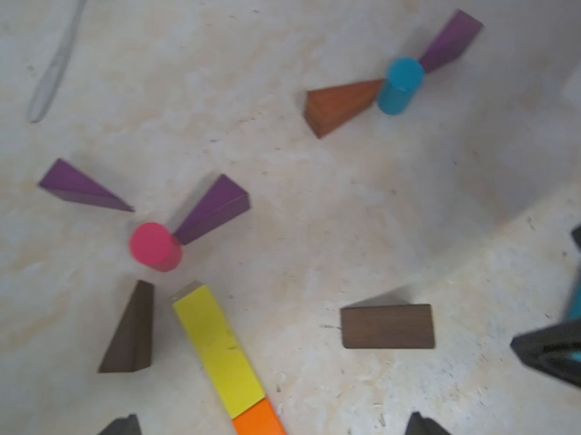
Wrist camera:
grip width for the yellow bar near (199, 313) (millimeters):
28
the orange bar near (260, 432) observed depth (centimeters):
20.5
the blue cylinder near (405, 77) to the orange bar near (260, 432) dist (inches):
10.7
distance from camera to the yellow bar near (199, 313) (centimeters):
21.8
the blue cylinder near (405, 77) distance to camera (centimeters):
23.2
